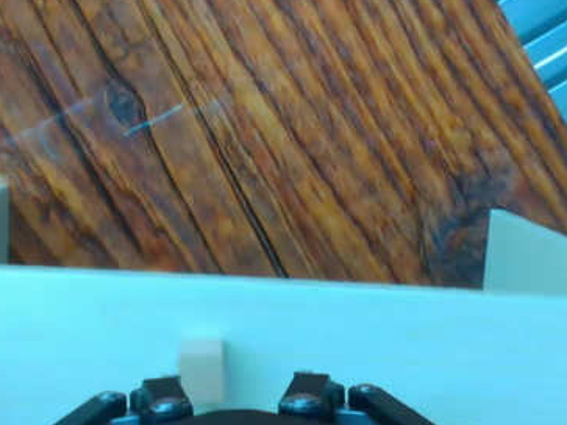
(1) Not the pixel distance, the real one: how far is the spot at (177, 196) from the spot at (467, 121)? Answer in a sentence.
Solution: The actual distance between the spot at (177, 196) and the spot at (467, 121) is close to 23.5 cm.
(2) Not the pixel distance, the real one: how far is the spot at (67, 96) from the spot at (227, 27)? Answer in a sentence.
Solution: The actual distance between the spot at (67, 96) and the spot at (227, 27) is close to 13.3 cm.
(3) Not the pixel distance, the real one: how far is the spot at (436, 58) from the spot at (239, 327)? Answer in a sentence.
Solution: The actual distance between the spot at (436, 58) and the spot at (239, 327) is close to 32.9 cm.
(4) What distance separates the spot at (436, 58) from the camera? Answer in a sentence.
Solution: The camera's distance to the spot at (436, 58) comes out to 54.9 cm.
(5) depth from camera for the spot at (177, 196)
Answer in a sentence.
Solution: The range from the camera to the spot at (177, 196) is 55.1 cm.
